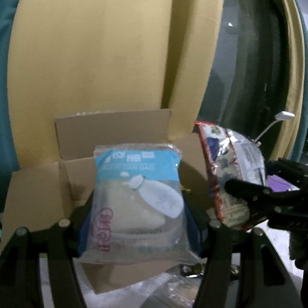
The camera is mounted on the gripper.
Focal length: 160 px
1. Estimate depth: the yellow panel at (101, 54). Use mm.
Looks like 224 mm.
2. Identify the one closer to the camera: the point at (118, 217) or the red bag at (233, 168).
That would be the point at (118, 217).
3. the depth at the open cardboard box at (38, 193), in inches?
Roughly 8.0 in.
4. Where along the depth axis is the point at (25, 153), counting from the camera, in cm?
Roughly 23.1 cm.
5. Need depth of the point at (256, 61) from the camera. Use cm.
Maybe 64.0 cm.
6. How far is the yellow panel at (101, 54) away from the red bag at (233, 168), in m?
I'd say 0.271 m.
